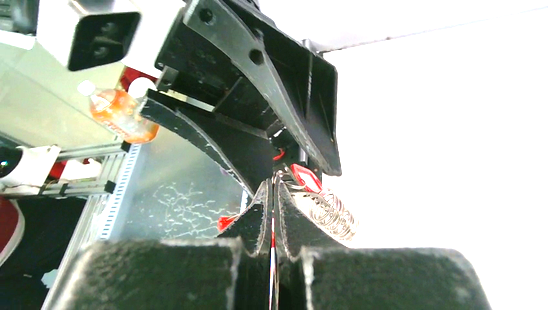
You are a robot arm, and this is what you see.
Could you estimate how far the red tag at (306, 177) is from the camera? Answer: 17.2 cm
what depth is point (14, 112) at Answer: 149.8 cm
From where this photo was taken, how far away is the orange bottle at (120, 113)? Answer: 65.0 cm
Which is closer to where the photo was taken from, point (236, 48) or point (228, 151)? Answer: Point (236, 48)
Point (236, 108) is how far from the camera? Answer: 21.0 cm
